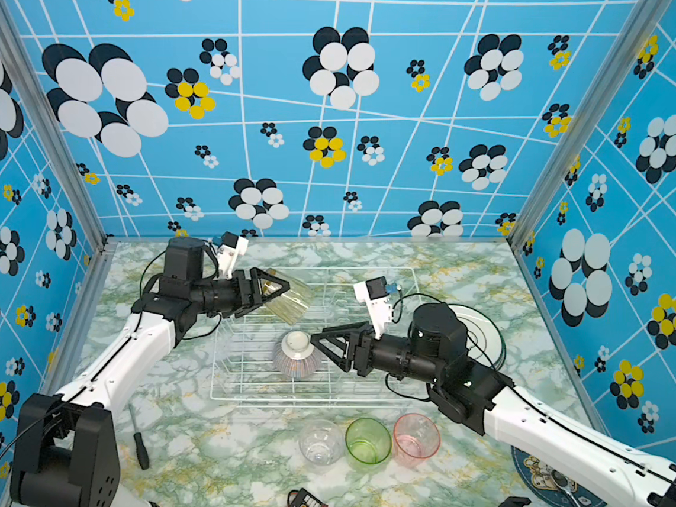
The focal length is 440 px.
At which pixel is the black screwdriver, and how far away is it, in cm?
(139, 447), 85.6 cm
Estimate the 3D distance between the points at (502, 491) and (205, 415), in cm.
58.9
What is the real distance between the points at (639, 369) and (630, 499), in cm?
54.7
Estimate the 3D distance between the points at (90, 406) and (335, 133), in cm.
81.0
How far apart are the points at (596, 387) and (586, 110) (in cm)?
60.1
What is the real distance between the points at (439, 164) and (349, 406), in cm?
63.2
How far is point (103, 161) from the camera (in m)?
1.074
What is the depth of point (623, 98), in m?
0.878
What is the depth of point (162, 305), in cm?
63.0
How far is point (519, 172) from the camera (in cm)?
108.9
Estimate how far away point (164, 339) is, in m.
0.593
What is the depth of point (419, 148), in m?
1.056
